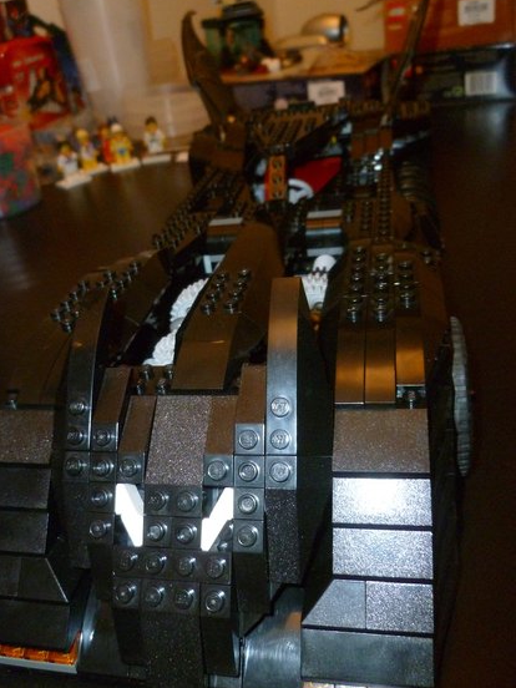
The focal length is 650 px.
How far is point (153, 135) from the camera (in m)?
0.721
